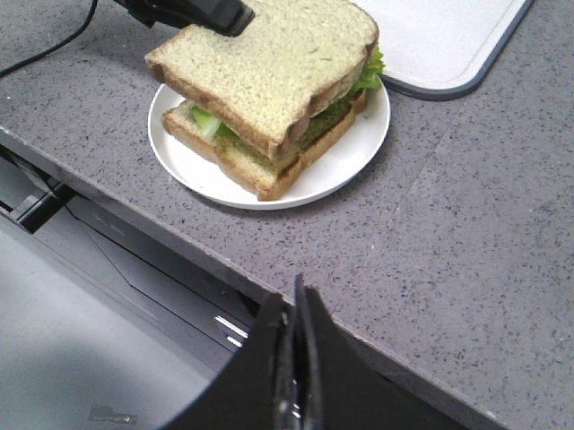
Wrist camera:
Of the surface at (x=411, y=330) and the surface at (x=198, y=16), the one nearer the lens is the surface at (x=411, y=330).
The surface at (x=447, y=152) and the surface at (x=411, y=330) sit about 5.6 in from each other.
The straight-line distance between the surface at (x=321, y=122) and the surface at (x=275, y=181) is 2.5 in.
